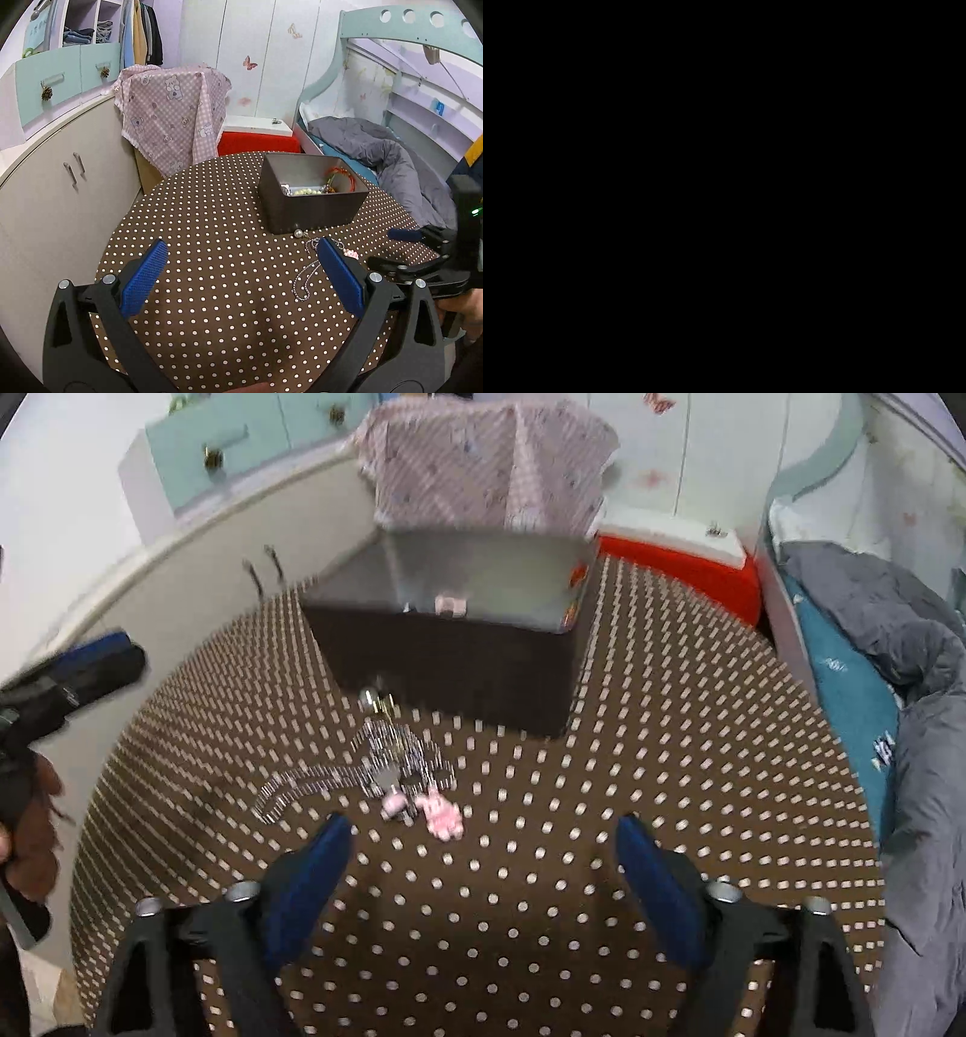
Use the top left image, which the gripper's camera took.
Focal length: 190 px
I'm checking: the dark open metal box at (x=310, y=203) further than 26 centimetres from the camera? Reply YES or NO.
Answer:
NO
From where this photo was taken, how far away is the grey duvet at (x=377, y=157) in centimetres?
Answer:
about 96 centimetres
Need to know the nearer one: the pearl earring at (x=298, y=233) or the pink checked cloth at (x=172, y=115).
Answer:
the pearl earring
Which is nearer to the camera, would you say: the round brown polka-dot table at (x=211, y=272) or the spot at pixel (x=146, y=280)?
Answer:
the spot at pixel (x=146, y=280)
Quick sanity check: the spot at pixel (x=199, y=263) more than 30 centimetres out from the camera? Reply YES or NO.
Answer:
NO
Compute the norm of the vector from the pink checked cloth at (x=172, y=115) to the grey duvet at (x=377, y=157). (in centimetres)
Answer:
about 124 centimetres
